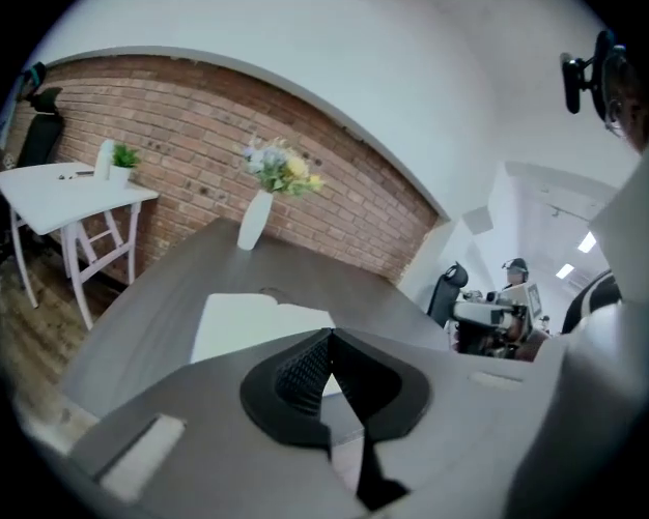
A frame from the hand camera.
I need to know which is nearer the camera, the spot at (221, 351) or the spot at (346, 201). spot at (221, 351)
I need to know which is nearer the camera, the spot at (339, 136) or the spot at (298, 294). spot at (298, 294)
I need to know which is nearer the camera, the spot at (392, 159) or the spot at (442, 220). spot at (392, 159)
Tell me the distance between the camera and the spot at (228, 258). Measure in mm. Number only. 422
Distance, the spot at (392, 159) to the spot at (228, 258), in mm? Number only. 886
